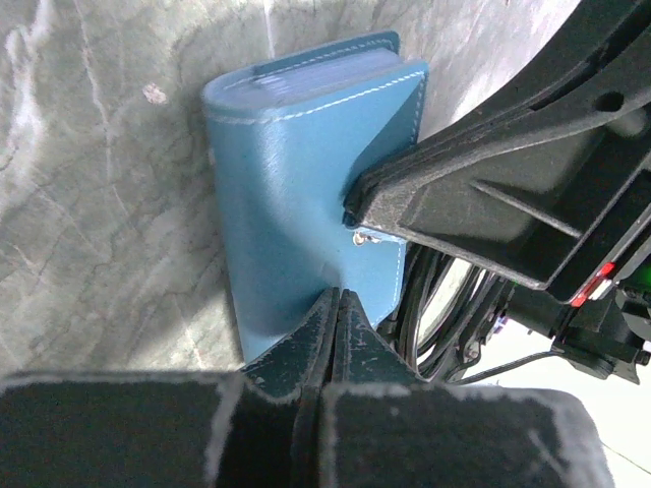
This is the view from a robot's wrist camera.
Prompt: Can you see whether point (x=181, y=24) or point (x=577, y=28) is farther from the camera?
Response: Point (x=577, y=28), it's more distant.

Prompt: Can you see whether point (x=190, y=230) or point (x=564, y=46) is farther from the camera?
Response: Point (x=564, y=46), it's more distant.

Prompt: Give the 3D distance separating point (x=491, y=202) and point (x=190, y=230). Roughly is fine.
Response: Looks like 93 mm.

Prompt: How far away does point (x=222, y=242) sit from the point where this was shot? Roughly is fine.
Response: Depth: 133 mm.

